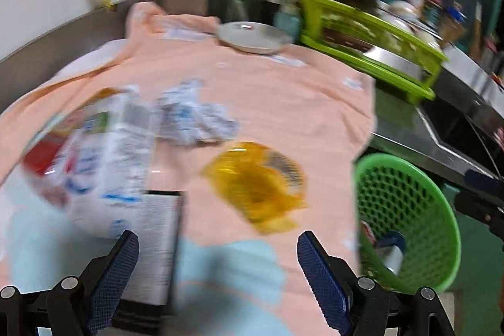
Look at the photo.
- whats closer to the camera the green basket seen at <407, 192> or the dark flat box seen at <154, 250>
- the dark flat box
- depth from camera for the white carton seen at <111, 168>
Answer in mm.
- about 157 mm
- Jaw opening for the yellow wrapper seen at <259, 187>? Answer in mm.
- about 91 mm
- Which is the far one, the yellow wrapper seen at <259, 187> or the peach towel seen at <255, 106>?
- the peach towel
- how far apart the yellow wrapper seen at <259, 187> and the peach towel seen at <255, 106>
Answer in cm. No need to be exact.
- about 18 cm
